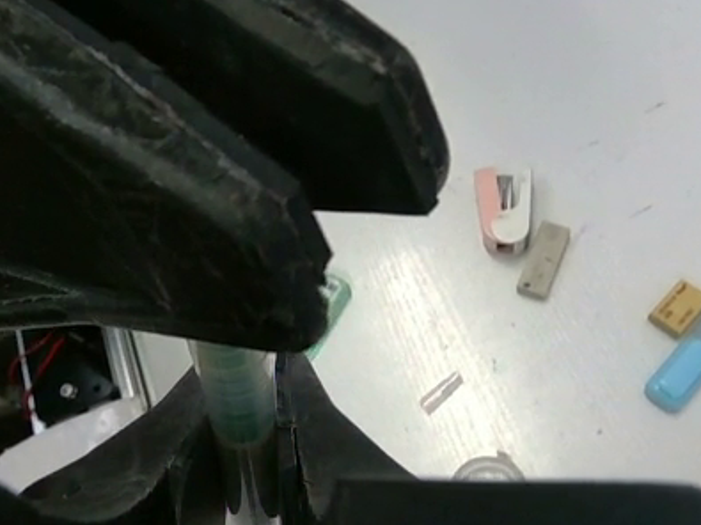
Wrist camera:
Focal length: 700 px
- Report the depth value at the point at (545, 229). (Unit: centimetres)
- About 50.5 centimetres.
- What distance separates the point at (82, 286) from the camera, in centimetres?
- About 7.6 centimetres.
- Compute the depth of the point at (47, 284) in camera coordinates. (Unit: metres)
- About 0.082 metres.
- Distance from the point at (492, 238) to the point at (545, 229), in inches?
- About 1.6 inches.
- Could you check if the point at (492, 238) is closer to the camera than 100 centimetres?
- Yes.
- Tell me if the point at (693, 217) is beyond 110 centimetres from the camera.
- No.
